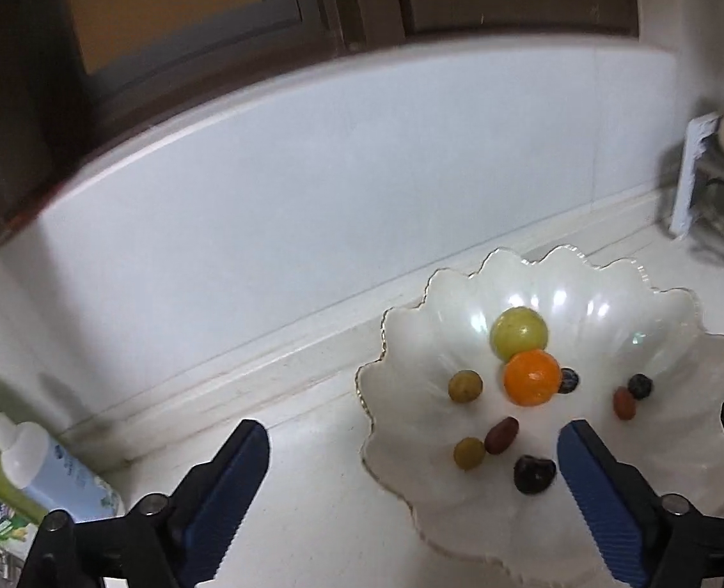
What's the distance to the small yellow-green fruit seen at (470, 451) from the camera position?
Its depth is about 24.2 centimeters.
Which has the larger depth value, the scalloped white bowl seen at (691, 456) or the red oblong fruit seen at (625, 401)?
It would be the red oblong fruit.
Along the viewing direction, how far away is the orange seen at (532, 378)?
The orange seen at (532, 378) sits about 25.6 centimeters away.
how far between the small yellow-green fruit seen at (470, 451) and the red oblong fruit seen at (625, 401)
Approximately 12.6 centimeters.
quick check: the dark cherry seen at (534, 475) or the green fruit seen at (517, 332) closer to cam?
The closer one is the dark cherry.
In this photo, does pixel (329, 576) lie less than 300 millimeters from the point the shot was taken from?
yes
